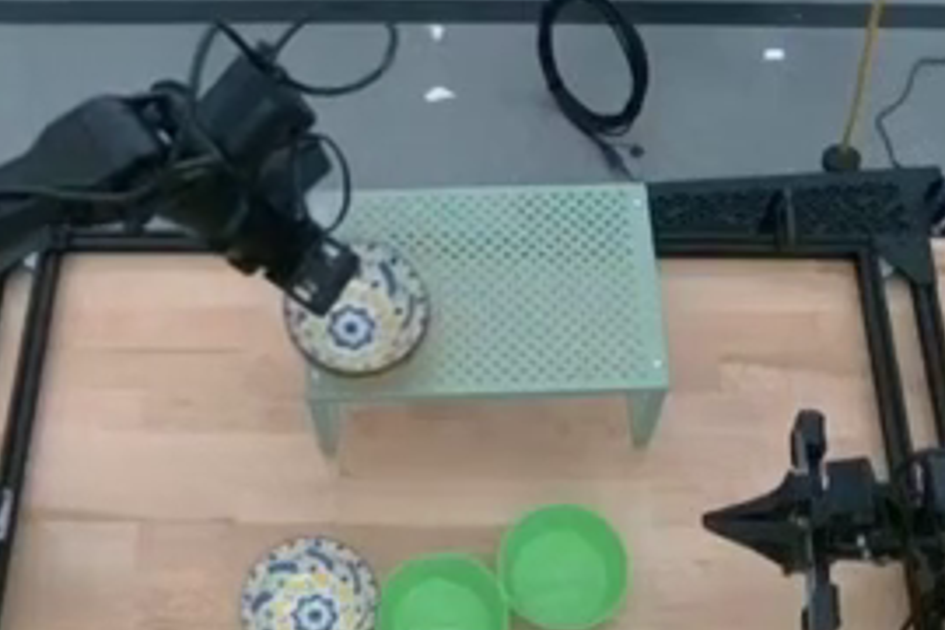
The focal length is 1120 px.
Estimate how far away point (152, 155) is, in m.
0.714
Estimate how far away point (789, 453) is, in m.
0.943
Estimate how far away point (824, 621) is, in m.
0.820
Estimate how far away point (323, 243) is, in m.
0.843
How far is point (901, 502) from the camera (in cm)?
85.8
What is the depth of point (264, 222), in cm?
84.5
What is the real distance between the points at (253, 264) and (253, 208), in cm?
5.3
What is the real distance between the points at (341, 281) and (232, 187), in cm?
10.5
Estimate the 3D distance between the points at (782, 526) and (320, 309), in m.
0.394
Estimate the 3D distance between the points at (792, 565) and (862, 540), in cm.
8.0
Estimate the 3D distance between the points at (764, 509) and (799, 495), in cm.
2.9
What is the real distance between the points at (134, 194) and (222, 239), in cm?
11.5
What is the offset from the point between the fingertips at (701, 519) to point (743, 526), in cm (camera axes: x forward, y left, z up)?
-1.7, -2.9, -0.4
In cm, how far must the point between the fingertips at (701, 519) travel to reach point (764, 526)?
5.0
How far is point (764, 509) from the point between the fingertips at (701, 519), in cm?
5.0
